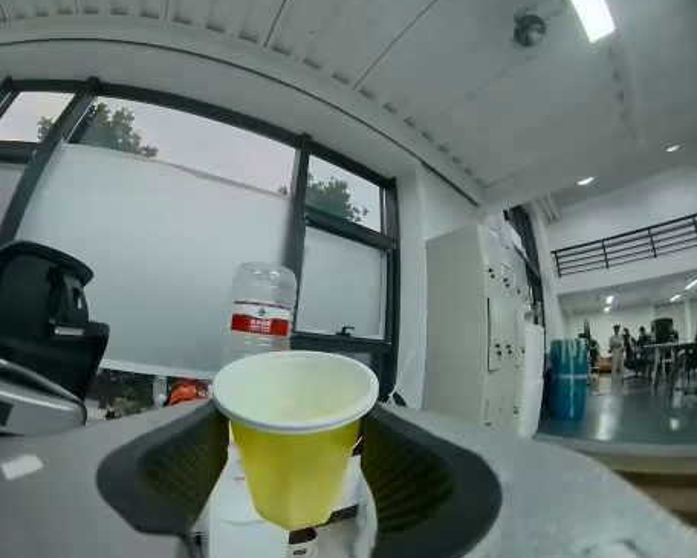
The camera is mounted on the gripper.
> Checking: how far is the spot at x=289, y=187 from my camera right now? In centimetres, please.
about 148 cm
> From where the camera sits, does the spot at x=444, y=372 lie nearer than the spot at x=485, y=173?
yes
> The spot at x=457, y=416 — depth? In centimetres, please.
about 116 cm
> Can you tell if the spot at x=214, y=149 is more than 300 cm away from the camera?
no
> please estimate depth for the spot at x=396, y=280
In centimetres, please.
about 177 cm
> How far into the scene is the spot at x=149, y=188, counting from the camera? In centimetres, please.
about 93 cm
